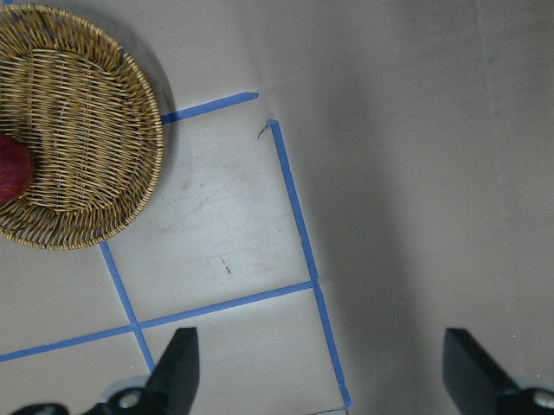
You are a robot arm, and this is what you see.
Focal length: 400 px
Prompt: distance from camera to the surface at (135, 199), in centimeters?
Response: 44.1 cm

Prompt: nearer the camera? the surface at (137, 197) or the surface at (508, 345)
Response: the surface at (137, 197)

Prompt: Are the camera and the surface at (10, 38) separated by more than 30 cm? Write 1 for yes and 0 for no.
Response: 1

Prompt: How far into the scene is the surface at (99, 134), counting from the camera, in centimeters?
Response: 44.1 cm

Prompt: How far from the camera would you say the surface at (89, 175) is, in centimeters?
Response: 45.2 cm

Prompt: Length of the straight line joining the surface at (508, 345) and the surface at (99, 134), in centimeters?
Response: 56.2 cm

